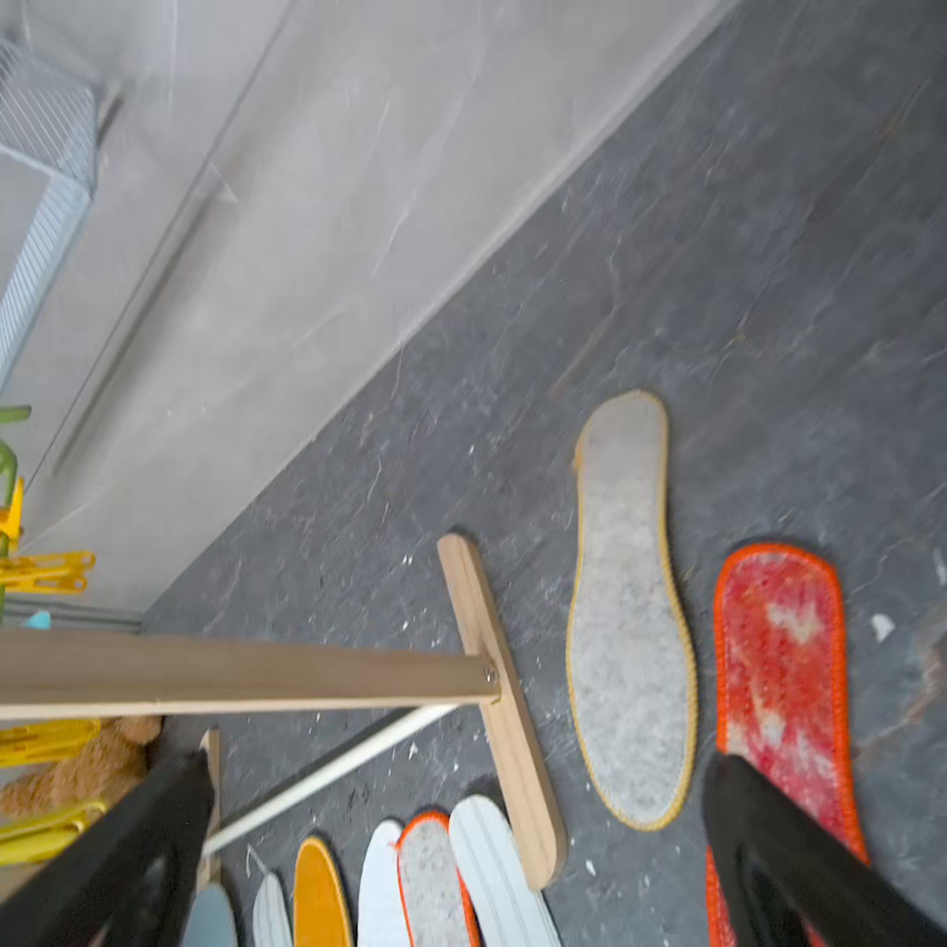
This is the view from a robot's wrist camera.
teleop here, will the felt insole at pixel (630, 668) fit between the pads at 1.3 inches open? Return a boolean. False
Find the distance between the yellow clip at pixel (52, 741) and the felt insole at pixel (630, 668). (in inches) No need to be exact. 12
